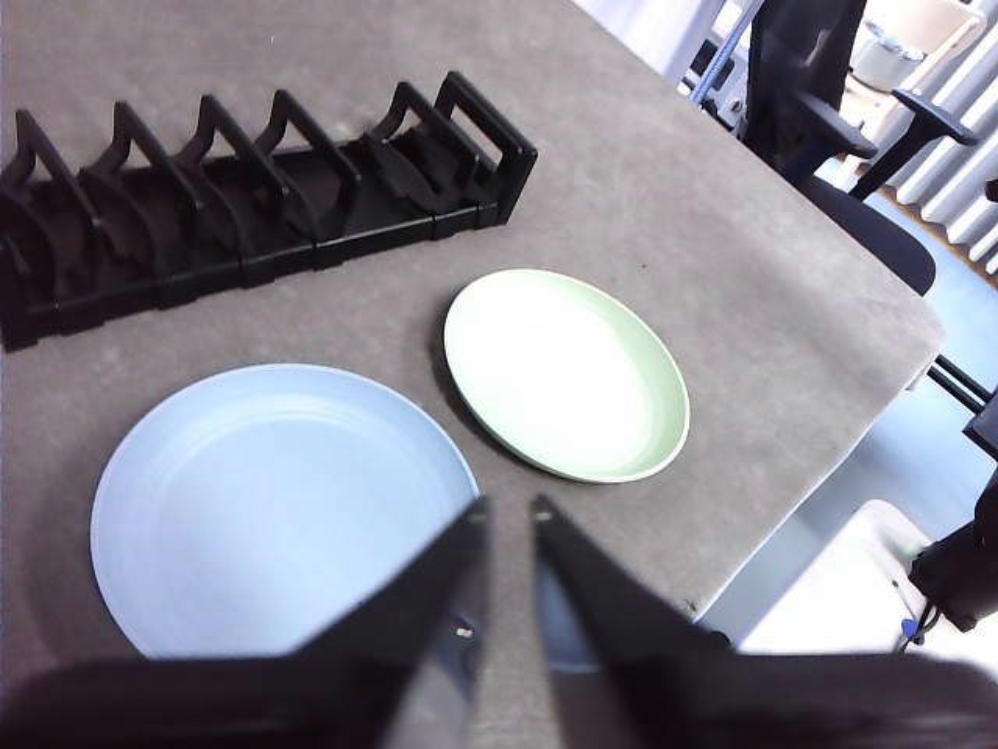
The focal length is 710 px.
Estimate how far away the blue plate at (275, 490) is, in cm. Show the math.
Physical span ≈ 19.4 cm
Edges: (111, 611), (405, 397)
Span in the image = √((405 - 111)² + (611 - 397)²) = 364 px
Distance from the camera = focal length × physical span / span in the image = 710 × 19.4 / 364 = 37.8 cm
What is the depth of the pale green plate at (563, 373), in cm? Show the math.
Physical span ≈ 20.1 cm
Edges: (463, 288), (667, 463)
Span in the image = √((667 - 463)² + (463 - 288)²) = 269 px
Distance from the camera = focal length × physical span / span in the image = 710 × 20.1 / 269 = 53.1 cm
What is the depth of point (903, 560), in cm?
56.2
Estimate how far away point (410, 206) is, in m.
0.597
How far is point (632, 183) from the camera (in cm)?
79.0
